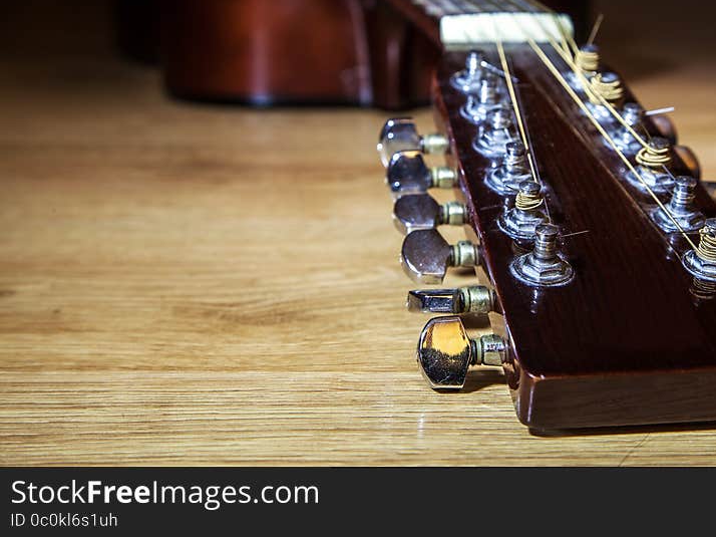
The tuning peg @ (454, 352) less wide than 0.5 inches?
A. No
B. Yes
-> A
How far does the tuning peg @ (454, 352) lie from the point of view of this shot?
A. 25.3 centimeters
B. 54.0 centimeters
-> B
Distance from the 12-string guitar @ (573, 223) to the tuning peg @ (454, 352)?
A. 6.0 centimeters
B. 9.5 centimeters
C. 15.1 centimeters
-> A
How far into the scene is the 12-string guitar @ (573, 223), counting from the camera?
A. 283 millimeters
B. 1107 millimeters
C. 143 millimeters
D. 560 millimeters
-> D
